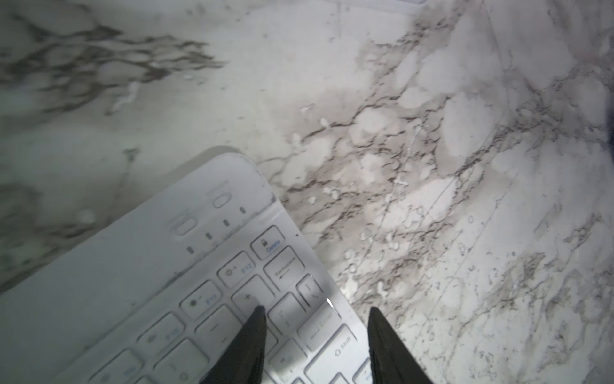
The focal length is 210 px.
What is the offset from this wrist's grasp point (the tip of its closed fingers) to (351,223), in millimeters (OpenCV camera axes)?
(19, -36, 17)

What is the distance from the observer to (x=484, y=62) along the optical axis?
0.153m

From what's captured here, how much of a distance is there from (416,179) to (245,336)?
0.115 m

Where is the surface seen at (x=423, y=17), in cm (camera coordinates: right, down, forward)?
(6.6, -10.1, 13.0)

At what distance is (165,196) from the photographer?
0.079 metres

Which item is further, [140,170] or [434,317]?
[434,317]

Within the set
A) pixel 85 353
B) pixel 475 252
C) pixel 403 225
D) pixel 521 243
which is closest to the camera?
pixel 85 353

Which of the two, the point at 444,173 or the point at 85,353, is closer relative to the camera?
the point at 85,353

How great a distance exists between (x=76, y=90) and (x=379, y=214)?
131 millimetres

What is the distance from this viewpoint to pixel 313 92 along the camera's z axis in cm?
10.3

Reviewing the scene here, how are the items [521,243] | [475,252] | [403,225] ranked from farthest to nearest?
[521,243], [475,252], [403,225]

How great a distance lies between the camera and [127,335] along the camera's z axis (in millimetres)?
73

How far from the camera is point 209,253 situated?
82 millimetres

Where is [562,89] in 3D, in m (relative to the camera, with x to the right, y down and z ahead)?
(0.228, -0.092, 0.198)

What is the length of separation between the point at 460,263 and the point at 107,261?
0.186 m

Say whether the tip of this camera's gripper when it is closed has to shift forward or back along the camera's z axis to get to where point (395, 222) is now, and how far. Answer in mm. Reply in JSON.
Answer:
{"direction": "forward", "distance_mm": 29}

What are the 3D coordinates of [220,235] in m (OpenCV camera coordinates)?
(-0.036, 0.015, 0.084)

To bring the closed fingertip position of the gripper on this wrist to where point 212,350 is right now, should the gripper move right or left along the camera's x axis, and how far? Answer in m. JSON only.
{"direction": "left", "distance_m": 0.038}

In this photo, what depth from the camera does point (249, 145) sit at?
0.092 metres

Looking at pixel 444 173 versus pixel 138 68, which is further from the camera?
pixel 444 173

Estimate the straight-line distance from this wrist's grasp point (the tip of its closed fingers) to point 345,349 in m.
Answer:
0.025

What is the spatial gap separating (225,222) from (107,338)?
5.0 centimetres

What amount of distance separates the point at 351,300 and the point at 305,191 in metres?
0.059

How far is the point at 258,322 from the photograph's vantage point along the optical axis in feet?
0.270

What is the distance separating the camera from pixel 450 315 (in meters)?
0.142

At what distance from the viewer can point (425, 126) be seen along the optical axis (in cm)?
13.2

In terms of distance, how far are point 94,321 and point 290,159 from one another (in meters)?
0.087
